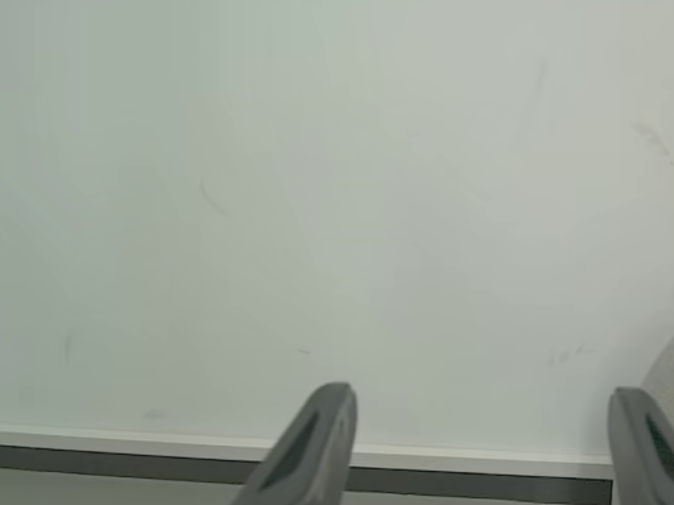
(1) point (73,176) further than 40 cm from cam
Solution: Yes
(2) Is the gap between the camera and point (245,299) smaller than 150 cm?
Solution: Yes
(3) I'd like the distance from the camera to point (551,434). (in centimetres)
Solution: 69.3 cm.
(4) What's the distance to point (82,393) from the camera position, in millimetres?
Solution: Estimated at 853 mm.
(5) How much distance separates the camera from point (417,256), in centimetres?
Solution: That's 66.1 cm.
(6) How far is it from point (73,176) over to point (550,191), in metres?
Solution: Somewhere around 0.477 m.
